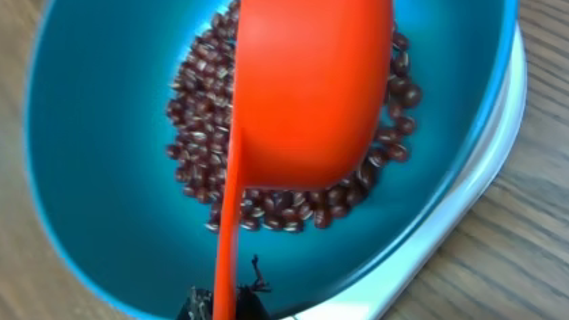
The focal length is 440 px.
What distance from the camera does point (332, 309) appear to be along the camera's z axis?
0.18 metres

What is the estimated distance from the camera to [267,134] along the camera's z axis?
3.54 inches

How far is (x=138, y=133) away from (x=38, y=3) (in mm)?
250

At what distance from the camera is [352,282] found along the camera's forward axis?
0.10m

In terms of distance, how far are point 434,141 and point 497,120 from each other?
0.03 metres

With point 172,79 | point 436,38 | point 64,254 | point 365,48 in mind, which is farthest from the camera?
point 172,79

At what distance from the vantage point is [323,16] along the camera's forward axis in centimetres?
8.6

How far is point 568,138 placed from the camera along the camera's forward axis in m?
0.18

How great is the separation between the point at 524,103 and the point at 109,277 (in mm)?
168

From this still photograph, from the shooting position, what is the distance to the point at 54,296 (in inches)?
11.02

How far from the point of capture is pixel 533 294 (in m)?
0.17

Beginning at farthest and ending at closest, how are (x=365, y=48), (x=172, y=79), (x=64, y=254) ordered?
(x=172, y=79) > (x=64, y=254) > (x=365, y=48)

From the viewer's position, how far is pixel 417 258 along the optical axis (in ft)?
0.56

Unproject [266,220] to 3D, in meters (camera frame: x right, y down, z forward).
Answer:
(-0.008, 0.024, 0.174)

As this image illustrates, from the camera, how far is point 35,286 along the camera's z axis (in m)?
0.29

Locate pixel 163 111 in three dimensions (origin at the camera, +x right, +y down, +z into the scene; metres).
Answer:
(-0.058, -0.023, 0.205)

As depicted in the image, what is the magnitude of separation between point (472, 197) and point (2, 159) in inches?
13.61

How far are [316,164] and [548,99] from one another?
13.1 cm

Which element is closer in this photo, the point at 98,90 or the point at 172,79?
the point at 98,90

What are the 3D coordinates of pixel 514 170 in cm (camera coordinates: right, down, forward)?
(8.8, 0.4, 18.1)

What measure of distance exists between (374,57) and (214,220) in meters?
0.11

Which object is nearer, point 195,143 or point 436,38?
point 436,38

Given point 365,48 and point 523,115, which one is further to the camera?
point 523,115
